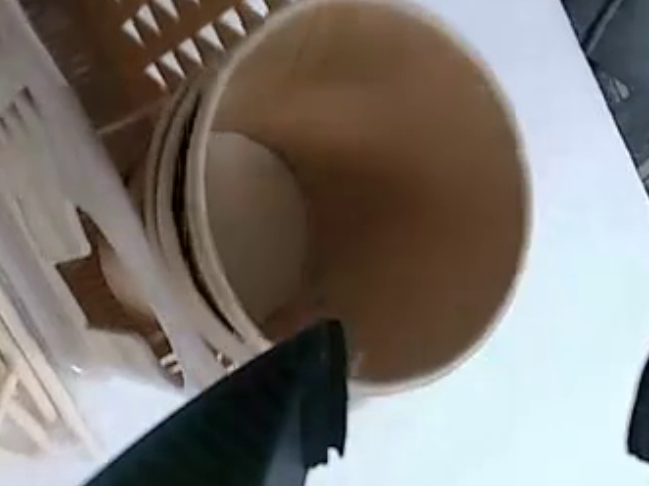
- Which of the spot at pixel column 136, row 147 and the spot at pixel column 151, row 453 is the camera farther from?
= spot at pixel column 136, row 147
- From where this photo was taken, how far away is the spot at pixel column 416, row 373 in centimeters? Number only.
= 17.6
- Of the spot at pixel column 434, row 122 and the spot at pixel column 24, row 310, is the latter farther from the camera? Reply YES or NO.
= YES.
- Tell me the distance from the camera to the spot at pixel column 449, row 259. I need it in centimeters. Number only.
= 20.0
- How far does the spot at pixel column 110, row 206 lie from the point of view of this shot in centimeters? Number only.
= 17.8
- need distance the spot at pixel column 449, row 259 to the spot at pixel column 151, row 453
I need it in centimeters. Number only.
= 10.8
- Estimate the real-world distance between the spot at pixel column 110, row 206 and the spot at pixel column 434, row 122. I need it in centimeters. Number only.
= 7.3
